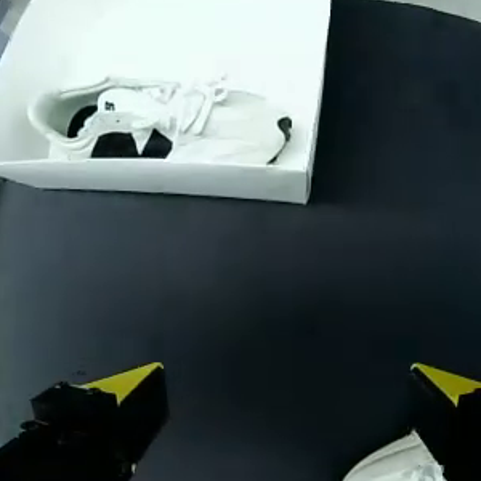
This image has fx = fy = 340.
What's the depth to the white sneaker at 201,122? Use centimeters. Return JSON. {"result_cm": 29}
